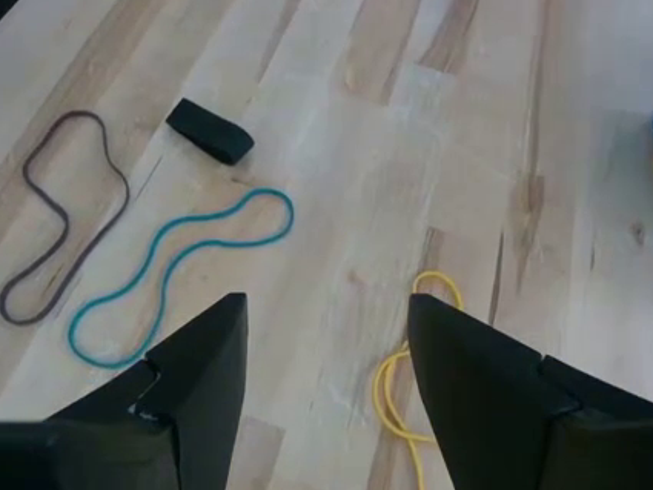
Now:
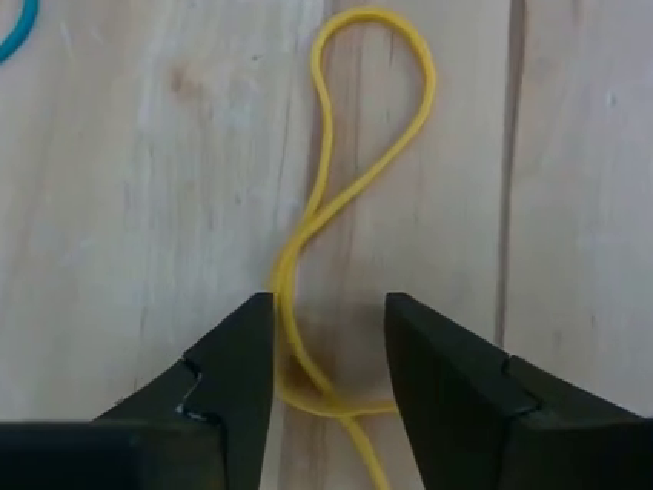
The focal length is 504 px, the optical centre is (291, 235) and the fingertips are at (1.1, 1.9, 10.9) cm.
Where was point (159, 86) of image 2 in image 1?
[343, 275]
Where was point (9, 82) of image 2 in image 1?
[273, 252]
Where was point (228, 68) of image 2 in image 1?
[375, 276]
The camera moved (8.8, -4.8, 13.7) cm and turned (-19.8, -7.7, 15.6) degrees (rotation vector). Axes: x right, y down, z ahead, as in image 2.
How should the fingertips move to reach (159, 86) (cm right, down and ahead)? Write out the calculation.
Same point in image 1: (343, 275)
Lens distortion: small
Without the rotation = (343, 275) rotated by (19.8, 7.7, -15.6) degrees = (401, 72)
Shift in x = 401 - 159 = 242 px
Pixels from centre = 401 - 291 = 110 px
Depth = (focal length * move right - pixels from centre * move ahead) / shift = (504 * 8.8 - 110 * 13.7) / 242 = (4435.2 - 1507) / 242 = 2928.2 / 242 = 12.1 cm
Right of the camera = (x - centre x) * depth / focal length = (159 - 291) * 12.1 / 504 = -3.2 cm
Down from the camera = (y - centre y) * depth / focal length = (86 - 235) * 12.1 / 504 = -3.6 cm
Offset = (right, down, depth) - fingertips = (-3.2, -3.6, 12.1) - (1.1, 1.9, 10.9) = (-4.3, -5.5, 1.2) cm
If I closed now, would that point be between the fingertips? no
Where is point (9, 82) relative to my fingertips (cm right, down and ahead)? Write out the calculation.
Same point in image 1: (273, 252)
Lens distortion: small
Without the rotation = (273, 252) rotated by (19.8, 7.7, -15.6) degrees = (322, 69)
Shift in x = 322 - 9 = 313 px
Pixels from centre = 322 - 291 = 31 px
Depth = (focal length * move right - pixels from centre * move ahead) / shift = (504 * 8.8 - 31 * 13.7) / 313 = (4435.2 - 424.7) / 313 = 4010.5 / 313 = 12.8 cm
Right of the camera = (x - centre x) * depth / focal length = (9 - 291) * 12.8 / 504 = -7.2 cm
Down from the camera = (y - centre y) * depth / focal length = (82 - 235) * 12.8 / 504 = -3.9 cm
Offset = (right, down, depth) - fingertips = (-7.2, -3.9, 12.8) - (1.1, 1.9, 10.9) = (-8.3, -5.8, 1.9) cm
If I closed now, would that point be between the fingertips? no
